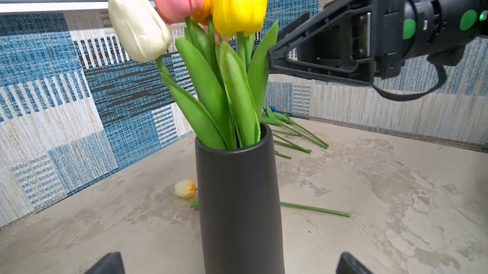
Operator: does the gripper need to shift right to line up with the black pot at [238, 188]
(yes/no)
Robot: Yes
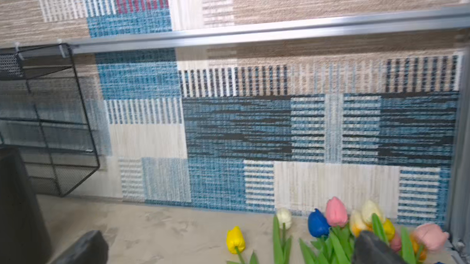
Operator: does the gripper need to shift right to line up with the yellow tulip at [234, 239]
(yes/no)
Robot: Yes
